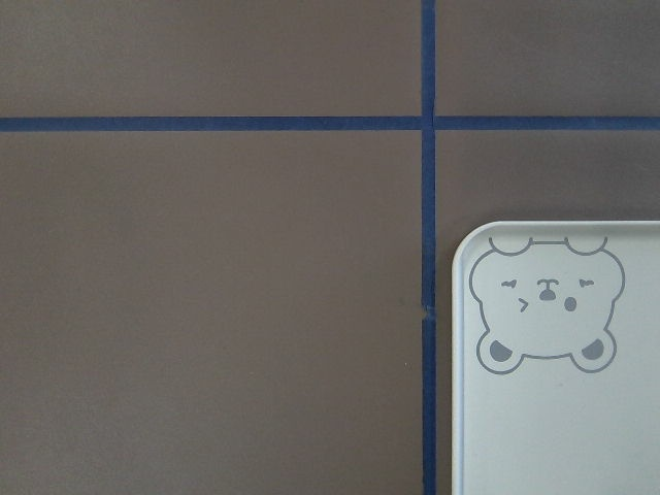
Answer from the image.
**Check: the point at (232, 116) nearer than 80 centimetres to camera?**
yes

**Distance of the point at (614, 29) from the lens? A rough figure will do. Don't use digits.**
thirty-four centimetres

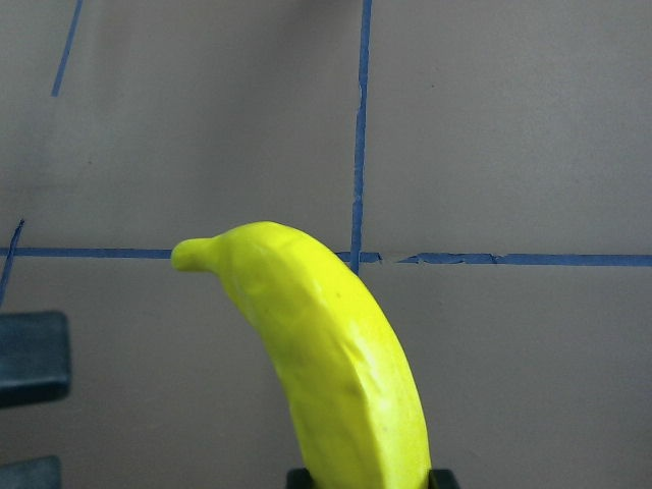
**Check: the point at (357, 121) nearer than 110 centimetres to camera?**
yes

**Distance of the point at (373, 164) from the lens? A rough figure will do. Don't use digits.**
forty-eight centimetres

